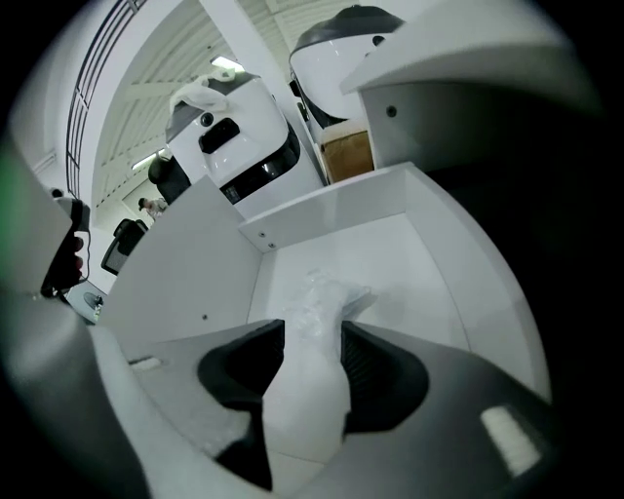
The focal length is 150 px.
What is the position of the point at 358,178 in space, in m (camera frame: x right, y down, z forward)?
(0.068, -0.103, 0.201)

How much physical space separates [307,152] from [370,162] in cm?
49.5

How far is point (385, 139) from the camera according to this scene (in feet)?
0.56

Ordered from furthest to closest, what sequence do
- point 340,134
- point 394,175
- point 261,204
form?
point 261,204, point 340,134, point 394,175

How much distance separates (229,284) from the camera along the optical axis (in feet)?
0.76

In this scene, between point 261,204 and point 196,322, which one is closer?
point 196,322

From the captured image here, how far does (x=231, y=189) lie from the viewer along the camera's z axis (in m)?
0.59

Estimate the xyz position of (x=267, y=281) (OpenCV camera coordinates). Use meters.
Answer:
(-0.088, 0.064, 0.278)

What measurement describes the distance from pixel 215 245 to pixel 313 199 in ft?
0.58

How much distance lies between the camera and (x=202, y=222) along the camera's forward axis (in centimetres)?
20.1

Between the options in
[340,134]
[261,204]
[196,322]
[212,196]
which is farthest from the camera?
[261,204]

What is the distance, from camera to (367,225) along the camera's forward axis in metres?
0.25

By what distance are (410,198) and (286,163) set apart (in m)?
0.57

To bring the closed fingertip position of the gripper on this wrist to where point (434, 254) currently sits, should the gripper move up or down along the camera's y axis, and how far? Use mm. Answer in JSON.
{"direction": "up", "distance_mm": 45}

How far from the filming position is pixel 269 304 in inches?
9.69

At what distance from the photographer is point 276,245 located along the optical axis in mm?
305

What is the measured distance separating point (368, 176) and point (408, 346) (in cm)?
20.9

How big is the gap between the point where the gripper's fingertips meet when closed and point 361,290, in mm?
114

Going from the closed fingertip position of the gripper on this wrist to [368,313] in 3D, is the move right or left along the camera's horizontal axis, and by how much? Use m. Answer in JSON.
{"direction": "right", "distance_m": 0.079}

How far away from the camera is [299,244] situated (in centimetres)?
29.7

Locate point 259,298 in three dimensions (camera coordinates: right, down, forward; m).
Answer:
(-0.100, 0.096, 0.263)

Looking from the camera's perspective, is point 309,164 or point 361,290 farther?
point 309,164

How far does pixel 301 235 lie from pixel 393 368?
0.25 metres

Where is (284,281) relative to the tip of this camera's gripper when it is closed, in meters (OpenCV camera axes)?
(-0.044, 0.007, 0.155)

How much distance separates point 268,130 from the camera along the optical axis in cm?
48.6

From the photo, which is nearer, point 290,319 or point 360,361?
point 360,361

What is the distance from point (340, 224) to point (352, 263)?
0.08 m
